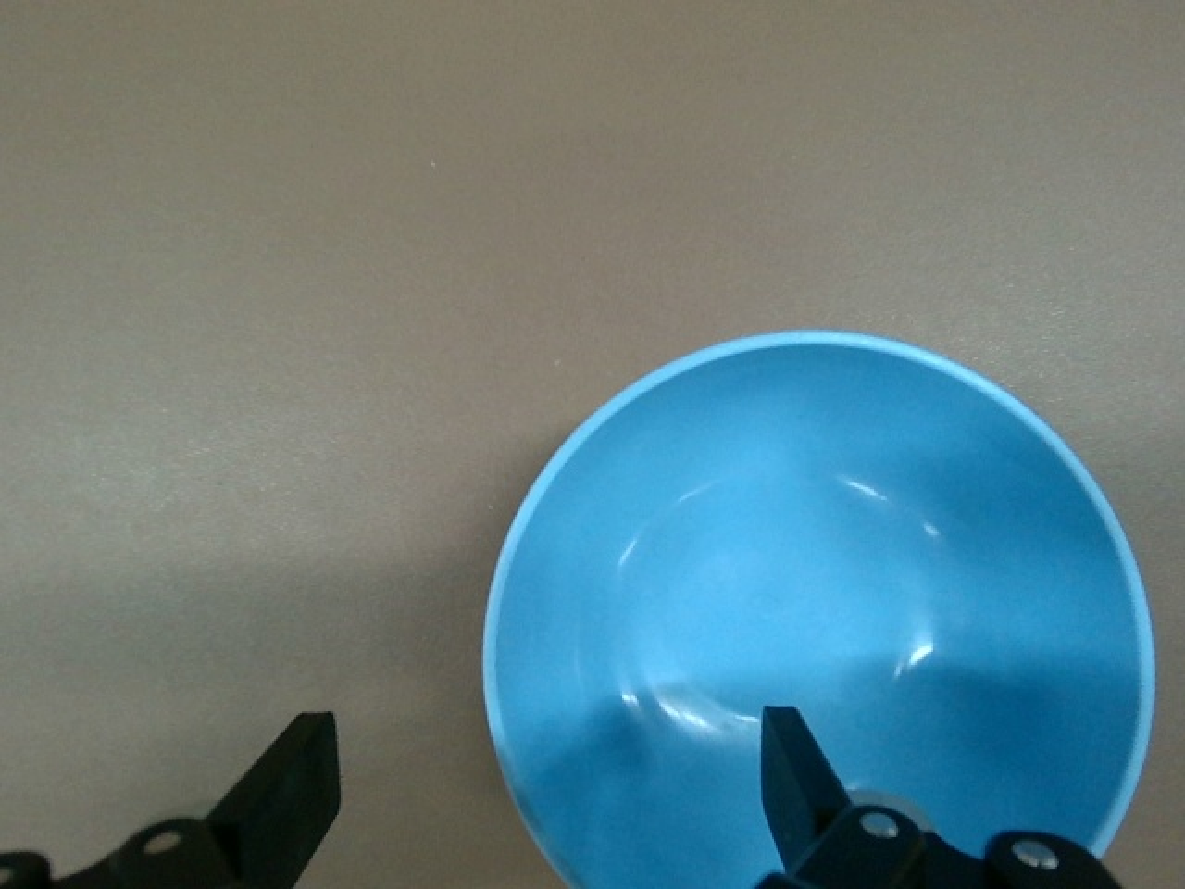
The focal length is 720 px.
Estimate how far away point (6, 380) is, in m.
0.21
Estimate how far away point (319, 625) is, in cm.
20.2
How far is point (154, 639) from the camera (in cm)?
20.4
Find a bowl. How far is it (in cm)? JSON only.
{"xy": [834, 556], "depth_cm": 19.0}
